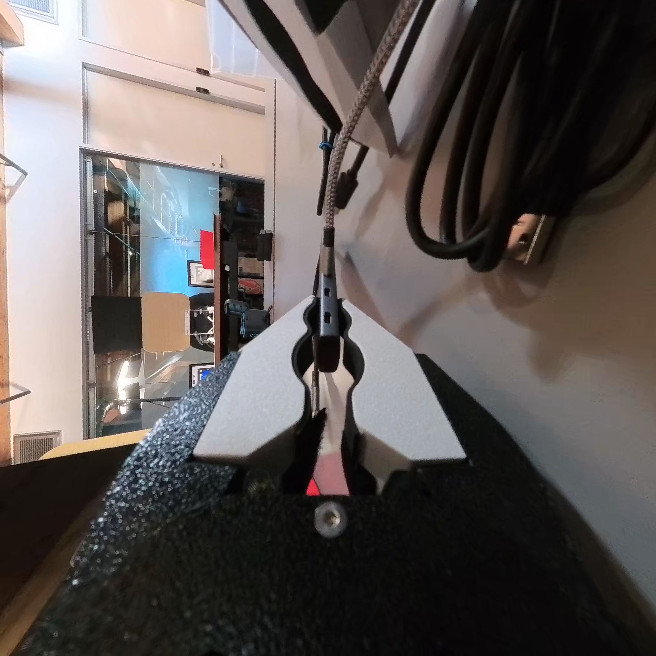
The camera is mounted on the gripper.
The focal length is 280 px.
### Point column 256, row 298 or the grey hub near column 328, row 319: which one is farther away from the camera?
point column 256, row 298

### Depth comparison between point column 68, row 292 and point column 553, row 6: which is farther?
point column 68, row 292

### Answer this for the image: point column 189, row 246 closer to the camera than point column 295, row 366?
nope

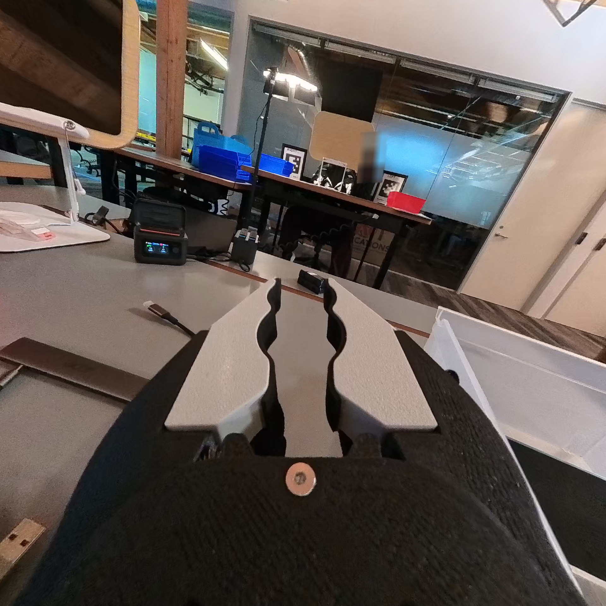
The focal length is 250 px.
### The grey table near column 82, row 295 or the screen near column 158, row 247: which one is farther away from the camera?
the screen

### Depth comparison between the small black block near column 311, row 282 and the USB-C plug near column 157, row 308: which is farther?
the small black block

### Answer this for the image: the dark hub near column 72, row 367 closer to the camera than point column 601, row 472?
yep

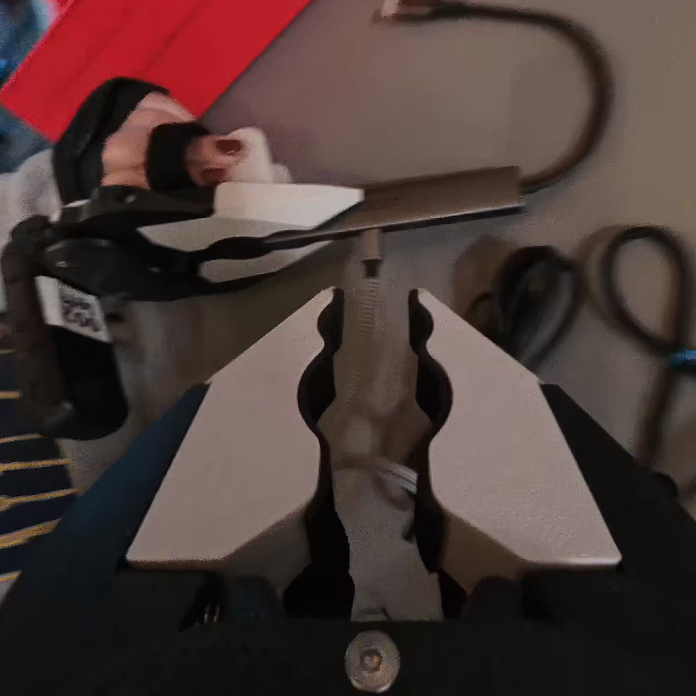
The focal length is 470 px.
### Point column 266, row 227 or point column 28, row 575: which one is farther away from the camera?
point column 266, row 227

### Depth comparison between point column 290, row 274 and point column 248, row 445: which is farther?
point column 290, row 274

